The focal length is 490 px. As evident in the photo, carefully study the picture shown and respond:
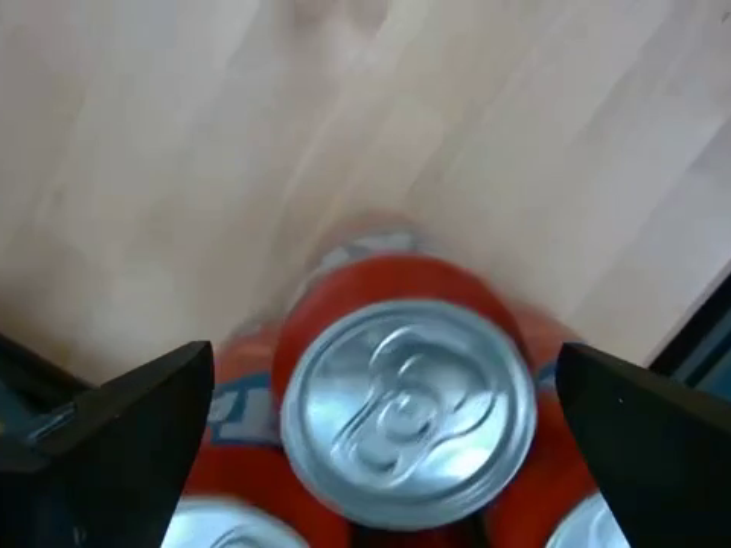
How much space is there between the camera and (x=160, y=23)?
20.1cm

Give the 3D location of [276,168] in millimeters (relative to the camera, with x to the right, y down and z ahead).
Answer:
(-40, -47, 218)

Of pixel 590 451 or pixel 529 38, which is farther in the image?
pixel 529 38

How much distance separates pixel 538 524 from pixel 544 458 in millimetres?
16

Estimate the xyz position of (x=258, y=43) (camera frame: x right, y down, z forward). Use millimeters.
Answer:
(-46, -98, 206)

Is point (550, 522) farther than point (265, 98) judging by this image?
No

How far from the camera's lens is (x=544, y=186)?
0.227 meters

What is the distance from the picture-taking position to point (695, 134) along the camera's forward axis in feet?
0.739

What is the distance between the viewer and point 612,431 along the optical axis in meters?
0.089

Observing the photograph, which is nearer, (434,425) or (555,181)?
(434,425)

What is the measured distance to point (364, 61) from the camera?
21.0 centimetres

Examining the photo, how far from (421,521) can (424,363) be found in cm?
4.1

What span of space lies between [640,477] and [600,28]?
195mm

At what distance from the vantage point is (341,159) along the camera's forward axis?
0.219 metres

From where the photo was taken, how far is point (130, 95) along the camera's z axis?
20.7 cm

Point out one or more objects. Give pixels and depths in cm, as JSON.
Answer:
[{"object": "red can", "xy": [404, 399], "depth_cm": 11.5}]

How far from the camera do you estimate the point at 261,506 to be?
0.408 ft

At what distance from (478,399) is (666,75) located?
0.600 ft
